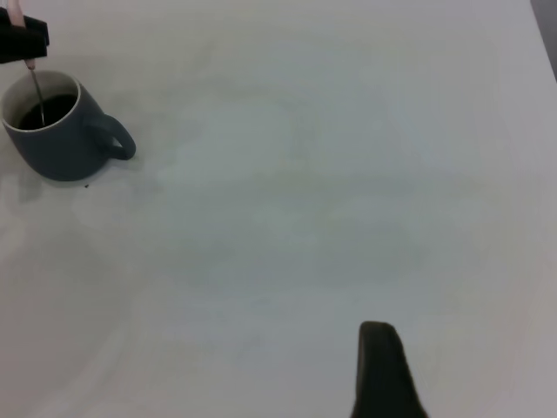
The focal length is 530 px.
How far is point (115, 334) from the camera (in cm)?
48.0
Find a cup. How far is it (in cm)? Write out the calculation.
Location: (57, 147)
Endpoints: (28, 164), (94, 99)
Apparent size = sqrt((94 - 28)^2 + (164 - 99)^2) = 93 px
Physical size: about 9.3 cm
Depth = focal length * physical size / apparent size = 530 * 9.3 / 93 = 53.0 cm
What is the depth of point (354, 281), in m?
0.494
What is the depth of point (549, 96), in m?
0.590
